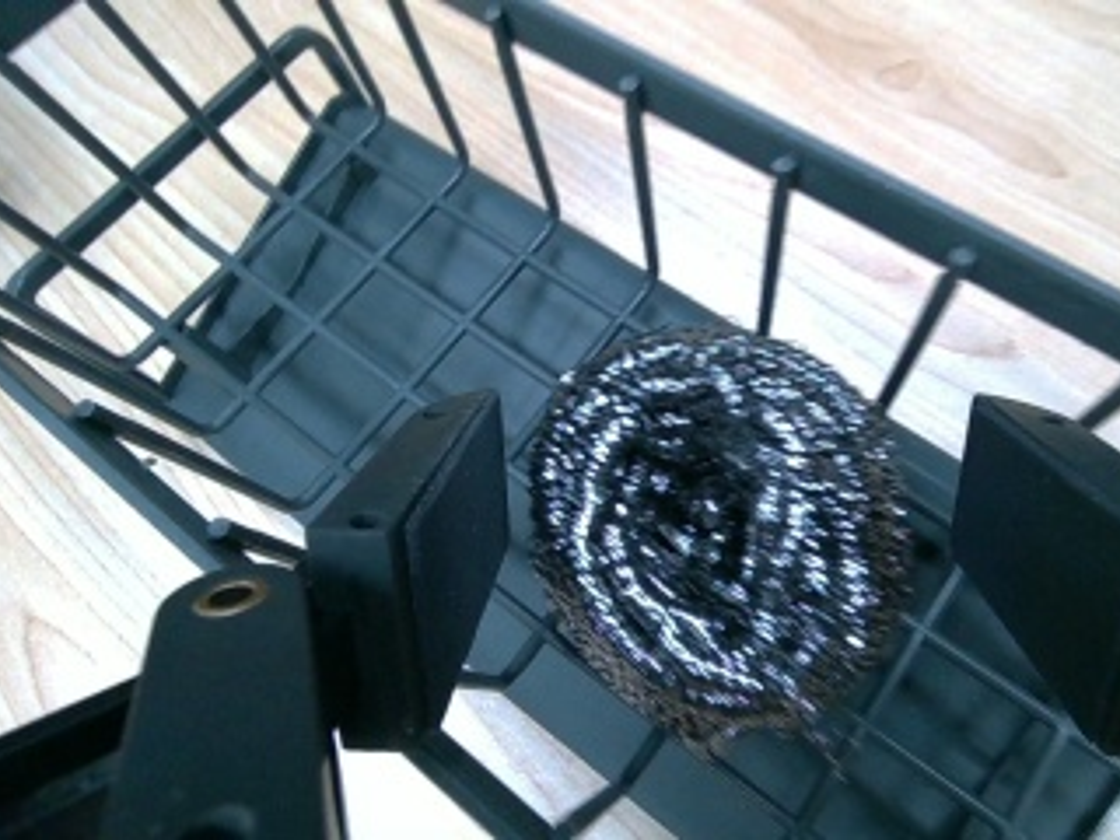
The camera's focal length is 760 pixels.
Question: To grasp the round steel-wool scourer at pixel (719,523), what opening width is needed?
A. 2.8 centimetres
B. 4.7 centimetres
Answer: B

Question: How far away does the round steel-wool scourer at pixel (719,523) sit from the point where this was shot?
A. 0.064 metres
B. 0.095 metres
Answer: B

